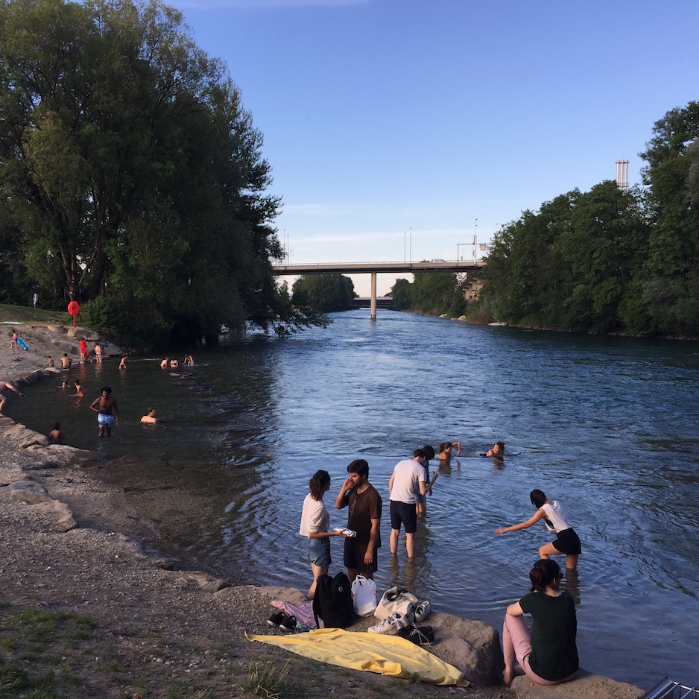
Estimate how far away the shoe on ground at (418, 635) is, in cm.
714.5
